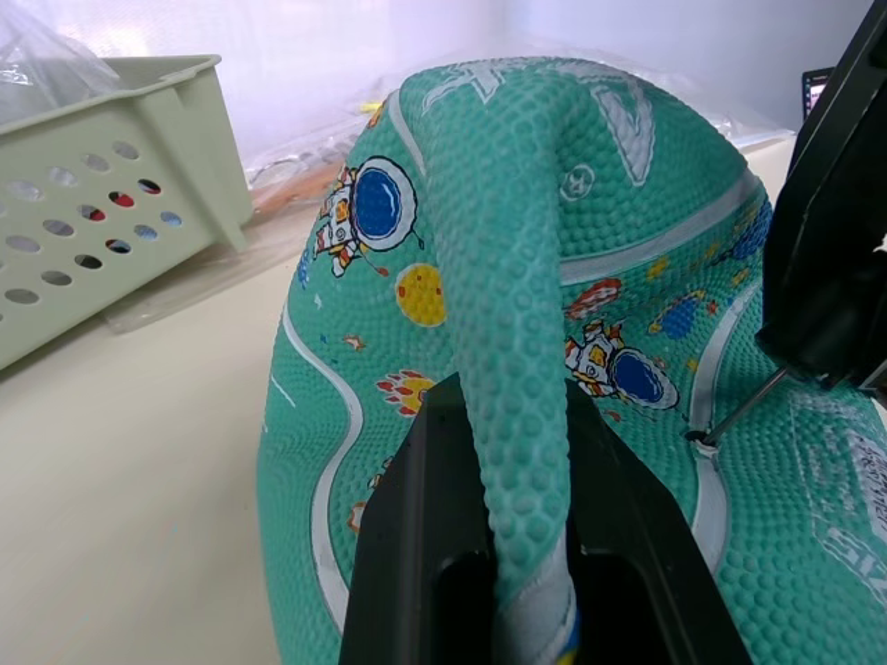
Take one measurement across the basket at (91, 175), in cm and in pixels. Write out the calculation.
Actual size ~ 9.9 cm
Opposite edges: (58, 109), (144, 281)
Apparent size = sqrt((144 - 58)**2 + (281 - 109)**2) = 192 px
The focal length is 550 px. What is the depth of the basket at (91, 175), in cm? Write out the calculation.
Distance from the camera = focal length * actual size / apparent size = 550 * 9.9 / 192 = 28.4 cm
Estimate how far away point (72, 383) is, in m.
0.288
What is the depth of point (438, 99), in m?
0.079
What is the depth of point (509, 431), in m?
0.060
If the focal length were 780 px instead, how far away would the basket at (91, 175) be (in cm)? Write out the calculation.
Distance from the camera = focal length * actual size / apparent size = 780 * 9.9 / 192 = 40.2 cm
